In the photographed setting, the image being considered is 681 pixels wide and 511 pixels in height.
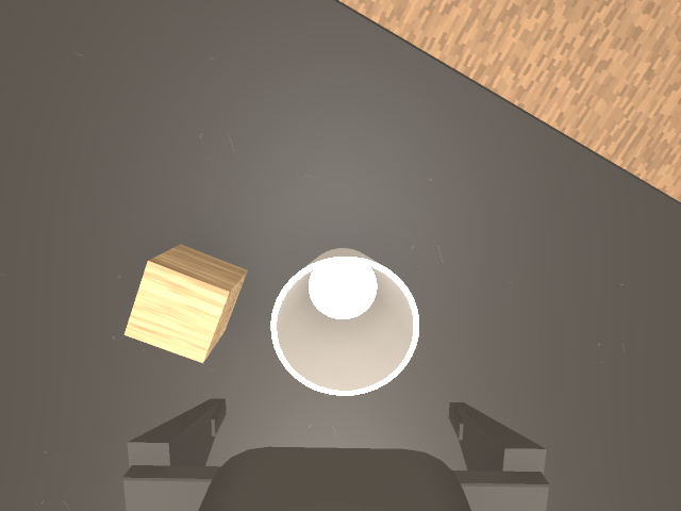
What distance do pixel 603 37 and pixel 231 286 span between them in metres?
1.254

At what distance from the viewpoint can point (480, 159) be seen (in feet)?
0.858

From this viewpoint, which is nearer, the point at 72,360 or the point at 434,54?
the point at 72,360

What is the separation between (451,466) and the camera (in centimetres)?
31.3

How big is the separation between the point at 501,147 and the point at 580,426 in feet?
0.729

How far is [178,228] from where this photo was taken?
0.269 m

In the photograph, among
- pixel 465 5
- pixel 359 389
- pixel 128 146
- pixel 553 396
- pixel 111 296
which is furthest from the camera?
pixel 465 5

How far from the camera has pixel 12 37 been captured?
0.796ft

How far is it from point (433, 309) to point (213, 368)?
16.7cm

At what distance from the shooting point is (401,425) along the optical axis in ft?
0.998

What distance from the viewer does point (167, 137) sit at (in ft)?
0.841

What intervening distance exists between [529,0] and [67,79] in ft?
3.781

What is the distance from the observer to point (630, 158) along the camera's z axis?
1111 millimetres

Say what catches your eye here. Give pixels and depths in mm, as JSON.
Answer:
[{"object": "cup", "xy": [345, 324], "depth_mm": 274}, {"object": "block", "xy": [185, 301], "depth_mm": 230}]

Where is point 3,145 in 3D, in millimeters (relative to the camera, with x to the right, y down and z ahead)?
(-217, -71, 256)

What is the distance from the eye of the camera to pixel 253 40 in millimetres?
244

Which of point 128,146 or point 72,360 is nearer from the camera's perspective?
point 128,146

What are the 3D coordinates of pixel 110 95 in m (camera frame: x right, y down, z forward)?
(-0.145, -0.101, 0.250)
